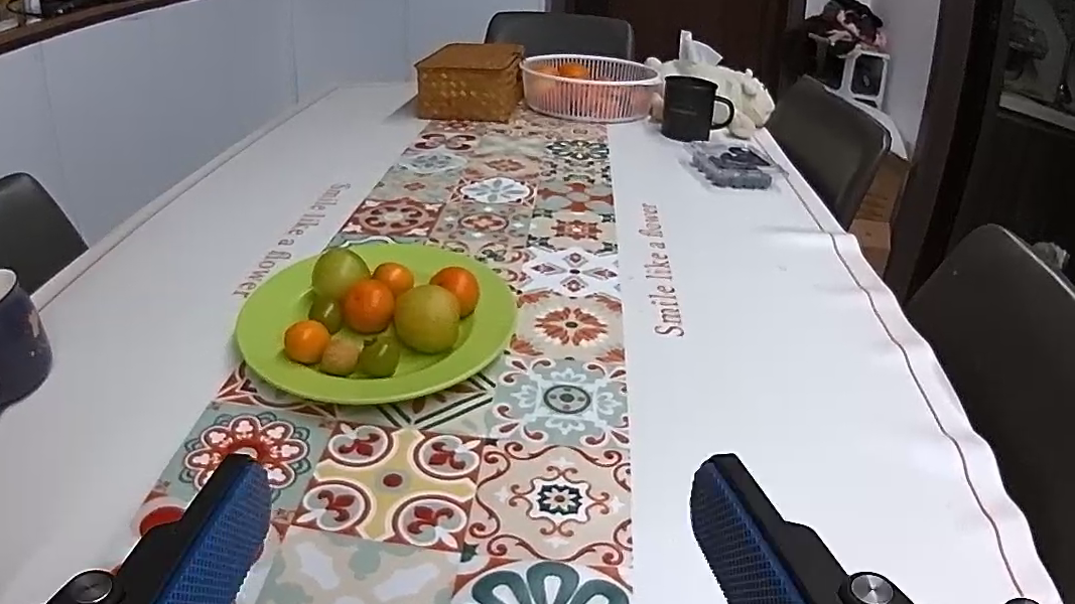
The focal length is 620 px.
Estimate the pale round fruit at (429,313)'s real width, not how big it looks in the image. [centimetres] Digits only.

4.8

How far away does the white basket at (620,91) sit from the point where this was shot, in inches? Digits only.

39.4

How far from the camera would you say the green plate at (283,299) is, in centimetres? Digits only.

51.5

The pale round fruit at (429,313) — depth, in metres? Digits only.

0.450

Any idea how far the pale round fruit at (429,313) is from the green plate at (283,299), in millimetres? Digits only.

147

